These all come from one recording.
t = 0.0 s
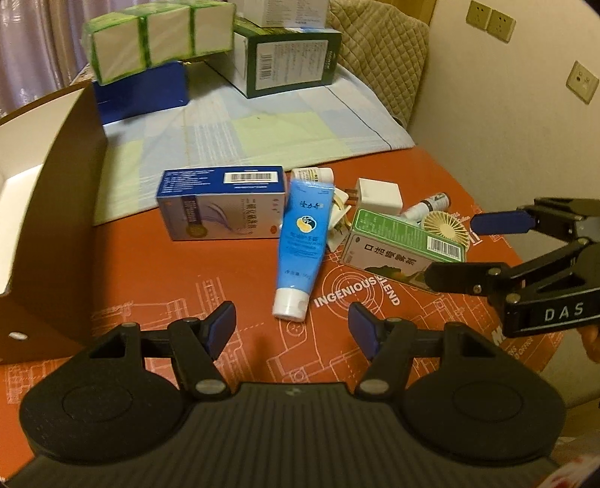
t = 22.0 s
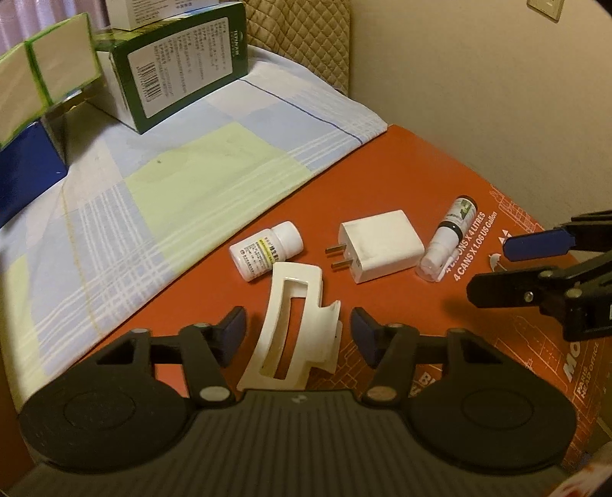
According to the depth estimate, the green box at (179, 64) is 29.9 centimetres from the camera.
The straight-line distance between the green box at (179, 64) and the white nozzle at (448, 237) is 37.5 centimetres.
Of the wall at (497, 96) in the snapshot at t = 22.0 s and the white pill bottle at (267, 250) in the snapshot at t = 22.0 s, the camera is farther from the wall.
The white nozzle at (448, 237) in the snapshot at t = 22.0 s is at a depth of 21.3 centimetres.
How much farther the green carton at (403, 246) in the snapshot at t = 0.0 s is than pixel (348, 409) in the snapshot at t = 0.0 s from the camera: 19.1 centimetres.
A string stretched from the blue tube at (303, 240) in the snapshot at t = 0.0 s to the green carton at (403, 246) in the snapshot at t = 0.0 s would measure 9.4 centimetres.
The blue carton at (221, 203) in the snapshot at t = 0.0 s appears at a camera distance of 25.4 centimetres.
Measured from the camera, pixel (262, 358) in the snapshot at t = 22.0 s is 16.1 centimetres away.
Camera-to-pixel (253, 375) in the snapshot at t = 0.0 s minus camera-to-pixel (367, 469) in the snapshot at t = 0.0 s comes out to 18.3 centimetres.
